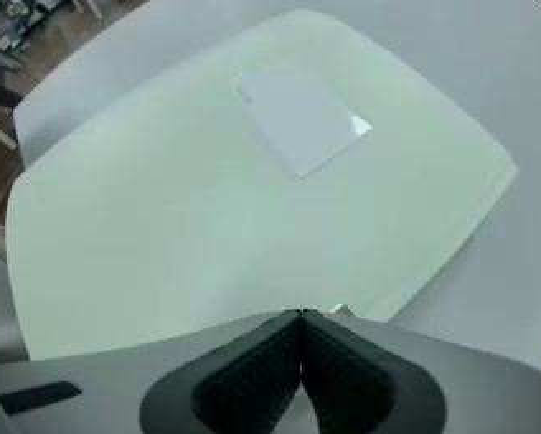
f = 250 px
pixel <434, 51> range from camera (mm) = 234
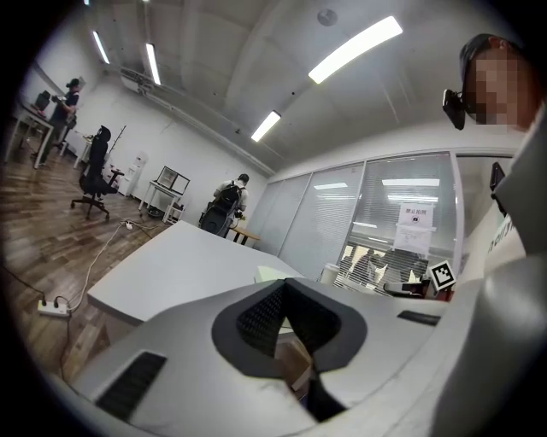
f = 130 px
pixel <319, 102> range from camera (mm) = 2114
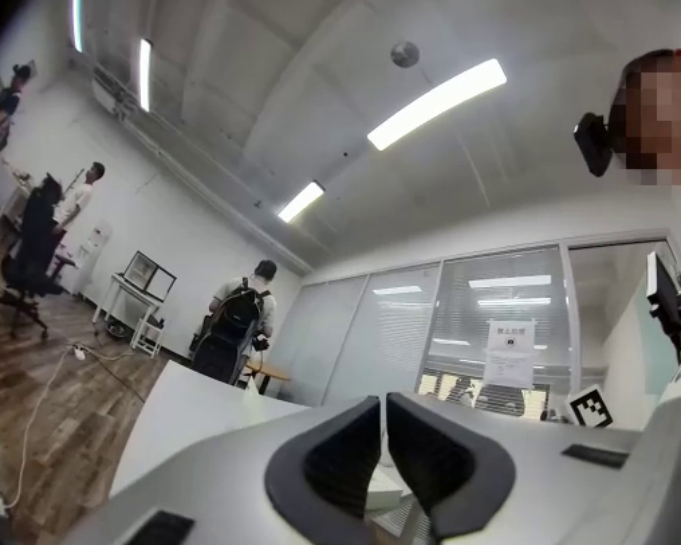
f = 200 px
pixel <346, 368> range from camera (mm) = 2033
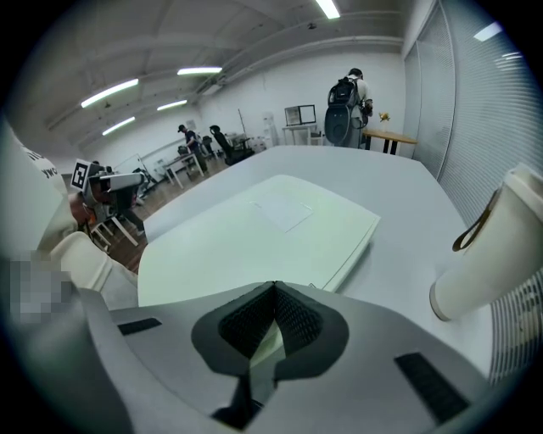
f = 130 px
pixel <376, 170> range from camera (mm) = 400
